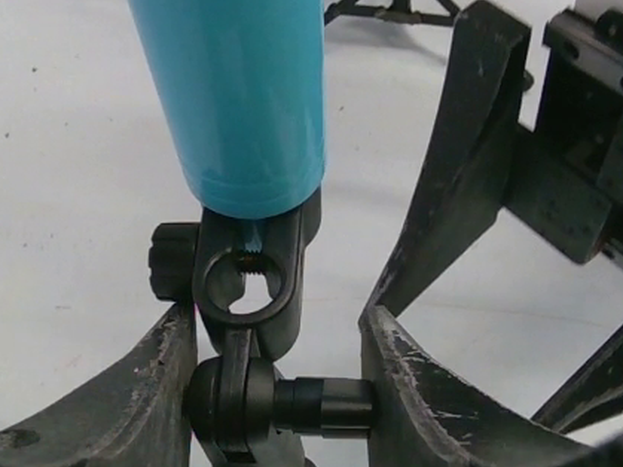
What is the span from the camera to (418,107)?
1.541 feet

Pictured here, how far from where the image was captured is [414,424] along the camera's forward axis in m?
0.084

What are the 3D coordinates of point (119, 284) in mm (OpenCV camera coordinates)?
(-125, 33, 413)

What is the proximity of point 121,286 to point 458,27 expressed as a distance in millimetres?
295

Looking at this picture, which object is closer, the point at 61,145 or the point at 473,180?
the point at 473,180

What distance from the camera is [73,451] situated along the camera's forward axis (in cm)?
6.8

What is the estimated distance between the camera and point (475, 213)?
234mm

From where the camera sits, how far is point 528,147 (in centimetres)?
22.0

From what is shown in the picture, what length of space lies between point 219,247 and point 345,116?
1.159 ft

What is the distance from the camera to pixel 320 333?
0.390m

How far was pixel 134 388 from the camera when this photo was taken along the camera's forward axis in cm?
9.3

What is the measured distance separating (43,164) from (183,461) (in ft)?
1.332

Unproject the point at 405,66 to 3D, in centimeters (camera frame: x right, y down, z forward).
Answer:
(7.1, -12.7, 48.9)

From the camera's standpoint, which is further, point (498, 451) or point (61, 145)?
point (61, 145)

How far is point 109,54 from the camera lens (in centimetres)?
51.3

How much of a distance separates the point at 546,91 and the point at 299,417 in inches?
5.66

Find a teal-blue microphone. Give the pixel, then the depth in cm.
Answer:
(223, 30), 9.8 cm

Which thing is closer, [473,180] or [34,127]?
[473,180]
